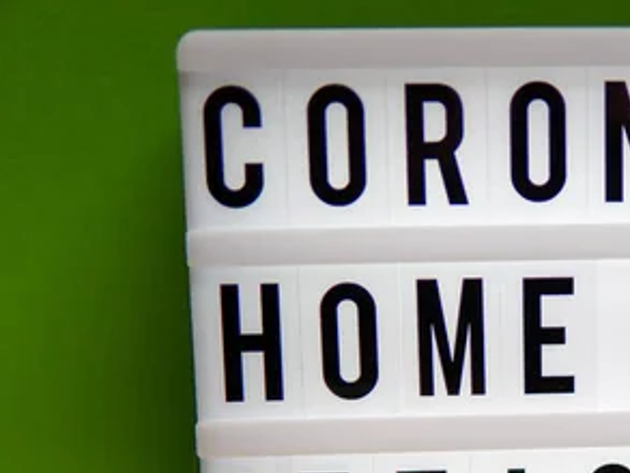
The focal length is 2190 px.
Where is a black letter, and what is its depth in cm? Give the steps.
Position in the image: (218, 147)
Endpoints: (226, 87), (235, 207)
Span in the image = sqrt((235 - 226)**2 + (207 - 87)**2) = 120 px
Actual span ~ 2.7 cm
Depth = focal length * actual span / span in the image = 2190 * 2.7 / 120 = 49.3 cm
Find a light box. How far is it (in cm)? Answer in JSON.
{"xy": [585, 308], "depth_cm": 50.4}
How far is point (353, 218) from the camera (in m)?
0.495
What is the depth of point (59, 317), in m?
0.545
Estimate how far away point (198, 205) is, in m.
0.488
